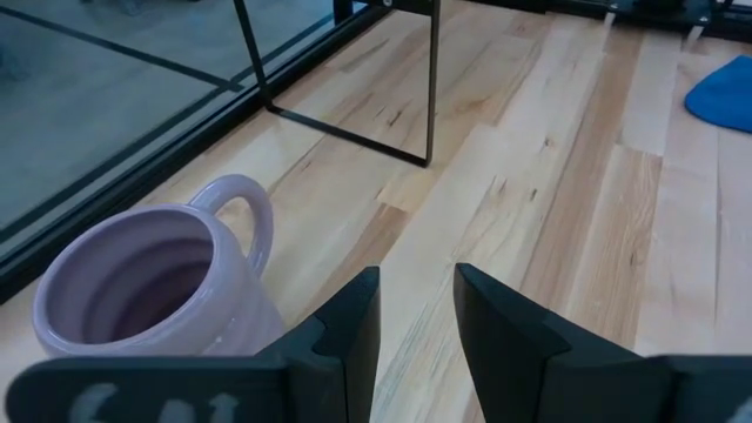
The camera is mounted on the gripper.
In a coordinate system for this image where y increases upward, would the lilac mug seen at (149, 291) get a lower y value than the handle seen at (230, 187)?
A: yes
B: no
A
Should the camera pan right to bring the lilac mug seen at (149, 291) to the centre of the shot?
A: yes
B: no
B
